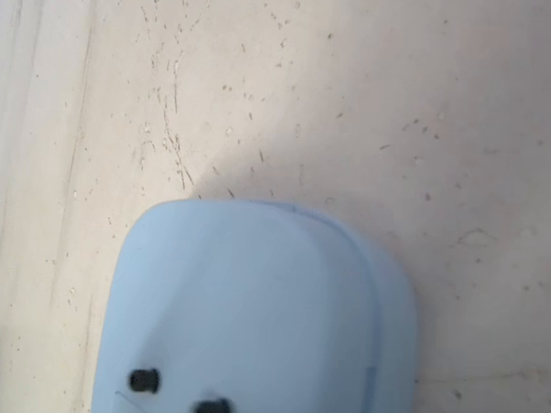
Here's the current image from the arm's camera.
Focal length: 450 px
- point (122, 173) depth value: 22.4 centimeters
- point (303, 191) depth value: 15.2 centimeters
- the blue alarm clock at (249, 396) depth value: 9.8 centimeters
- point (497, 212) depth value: 11.6 centimeters
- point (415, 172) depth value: 13.0 centimeters
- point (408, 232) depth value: 12.8 centimeters
